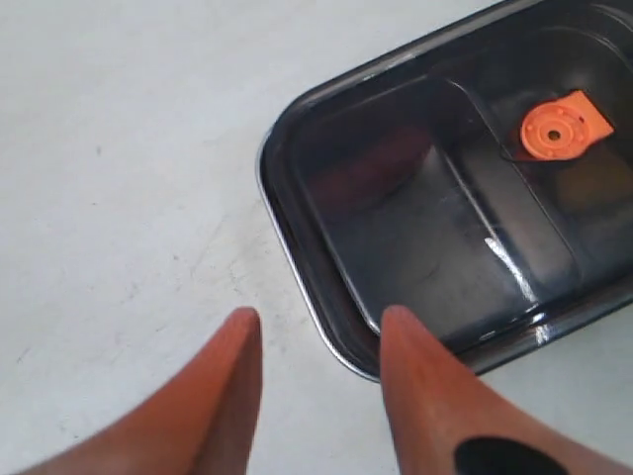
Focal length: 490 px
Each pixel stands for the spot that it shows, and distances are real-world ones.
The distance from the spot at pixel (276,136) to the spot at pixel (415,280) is 0.117 metres.
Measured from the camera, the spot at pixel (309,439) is 0.264 metres away.
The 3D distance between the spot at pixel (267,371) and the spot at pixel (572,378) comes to 0.167 metres.
